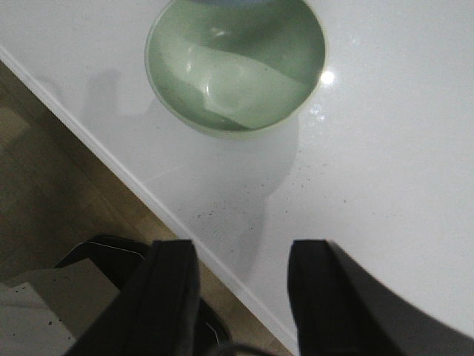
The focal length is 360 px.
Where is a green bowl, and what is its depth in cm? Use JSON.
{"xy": [232, 64], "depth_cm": 31.8}
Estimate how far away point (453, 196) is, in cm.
29.3
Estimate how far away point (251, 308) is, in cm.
27.4
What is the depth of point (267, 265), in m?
0.283
